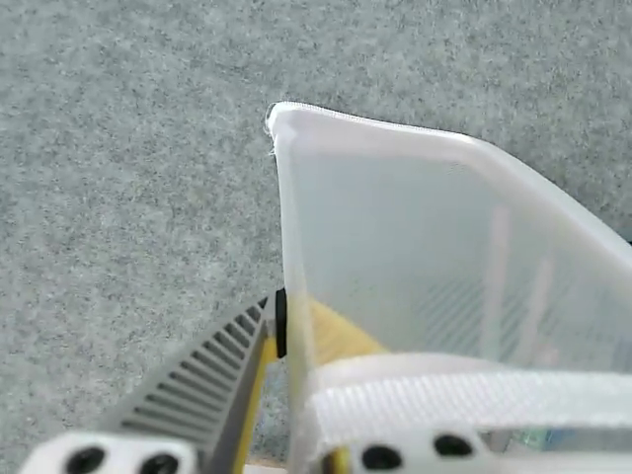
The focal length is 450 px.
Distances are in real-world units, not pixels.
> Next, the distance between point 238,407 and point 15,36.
11.6 inches
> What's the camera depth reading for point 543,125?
11.8 inches
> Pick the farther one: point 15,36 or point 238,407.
Point 15,36
